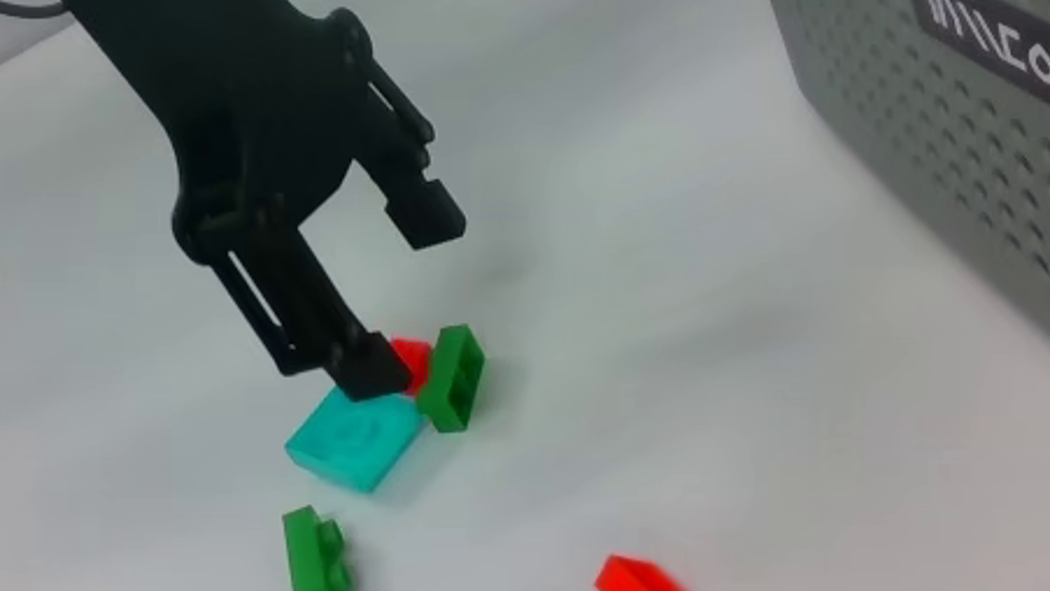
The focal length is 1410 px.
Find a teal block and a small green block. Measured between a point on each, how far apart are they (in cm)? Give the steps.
Teal block: at (350, 440), depth ~ 42.3 cm
Small green block: at (457, 359), depth ~ 42.3 cm
Gap in the image plane ~ 4.0 cm
Depth gap = 42.3 - 42.3 = 0.0 cm
Total distance = sqrt(gap in the image plane**2 + depth gap**2) = sqrt(4.0**2 + 0.0**2) = 4.0 cm
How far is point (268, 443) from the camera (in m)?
0.456
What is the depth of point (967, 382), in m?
0.354
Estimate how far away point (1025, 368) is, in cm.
35.0
